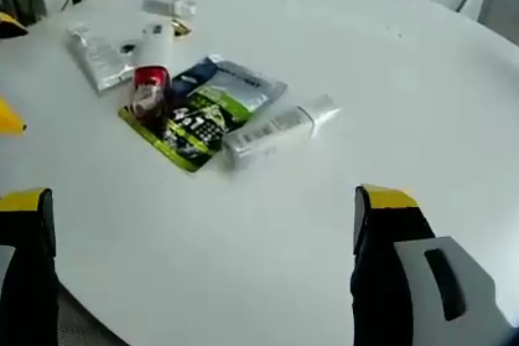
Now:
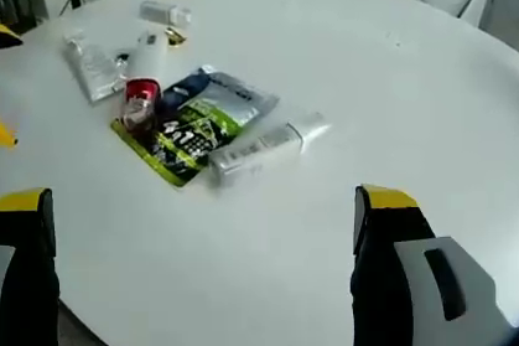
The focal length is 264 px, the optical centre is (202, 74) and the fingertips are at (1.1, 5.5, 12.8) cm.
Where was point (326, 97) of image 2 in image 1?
[329, 85]
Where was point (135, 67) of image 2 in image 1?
[142, 57]
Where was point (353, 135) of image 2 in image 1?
[358, 122]
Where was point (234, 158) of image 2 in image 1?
[248, 140]
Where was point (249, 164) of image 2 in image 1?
[263, 146]
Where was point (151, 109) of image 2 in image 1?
[161, 95]
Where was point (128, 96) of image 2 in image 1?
[136, 83]
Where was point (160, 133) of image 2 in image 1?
[170, 119]
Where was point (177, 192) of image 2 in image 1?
[189, 177]
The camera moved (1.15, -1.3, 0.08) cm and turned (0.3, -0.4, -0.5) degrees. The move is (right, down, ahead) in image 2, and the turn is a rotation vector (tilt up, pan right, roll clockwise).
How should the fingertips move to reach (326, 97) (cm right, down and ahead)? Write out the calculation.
Same point in image 1: (329, 85)
Lens distortion: too large to triangulate
Estimated depth ≈ 30.5 cm
Right of the camera ≈ 15.6 cm
Down from the camera ≈ 2.9 cm
Offset = (right, down, depth) - fingertips = (15.6, 2.9, 30.5) - (1.1, 5.5, 12.8) = (14.5, -2.6, 17.7) cm
Between the fingers? no
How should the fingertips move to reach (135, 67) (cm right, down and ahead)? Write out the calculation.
Same point in image 1: (142, 57)
Lens distortion: small
Without the rotation = (142, 57) rotated by (-0.3, 0.4, 0.5) degrees = (144, 58)
Disparity in x = 144 - 135 = 9 px, too small to triangulate
Estimated depth ≈ 31.5 cm
Right of the camera ≈ -8.2 cm
Down from the camera ≈ -0.8 cm
Offset = (right, down, depth) - fingertips = (-8.2, -0.8, 31.5) - (1.1, 5.5, 12.8) = (-9.3, -6.3, 18.7) cm
Between the fingers? no
